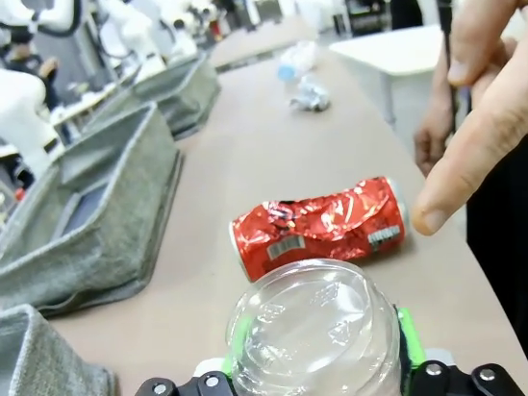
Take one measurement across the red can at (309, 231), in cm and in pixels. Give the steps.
True size ≈ 11.6 cm
Edges: (236, 248), (400, 211)
Size in pixels = √((400 - 236)² + (248 - 211)²) = 168 px
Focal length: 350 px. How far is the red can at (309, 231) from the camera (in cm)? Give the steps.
Distance = focal length × true size / size in pixels = 350 × 11.6 / 168 = 24.2 cm
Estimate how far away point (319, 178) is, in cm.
36.4
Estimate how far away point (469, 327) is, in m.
0.202
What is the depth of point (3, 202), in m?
0.889
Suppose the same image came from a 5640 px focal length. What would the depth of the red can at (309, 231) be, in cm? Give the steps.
Distance = focal length × true size / size in pixels = 5640 × 11.6 / 168 = 389.4 cm
